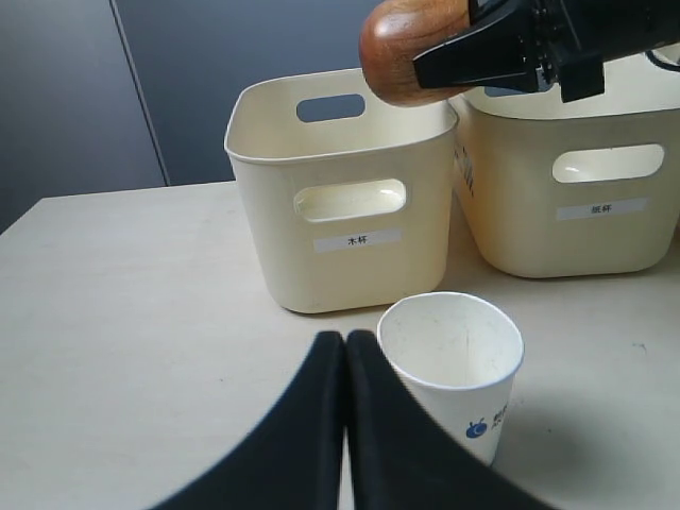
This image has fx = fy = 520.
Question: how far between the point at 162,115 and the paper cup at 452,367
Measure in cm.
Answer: 89

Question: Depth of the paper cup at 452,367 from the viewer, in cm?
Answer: 32

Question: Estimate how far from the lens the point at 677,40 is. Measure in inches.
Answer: 11

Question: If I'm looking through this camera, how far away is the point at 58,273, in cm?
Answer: 57

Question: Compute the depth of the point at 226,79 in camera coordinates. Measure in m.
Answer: 1.01

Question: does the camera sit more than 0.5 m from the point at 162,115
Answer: Yes

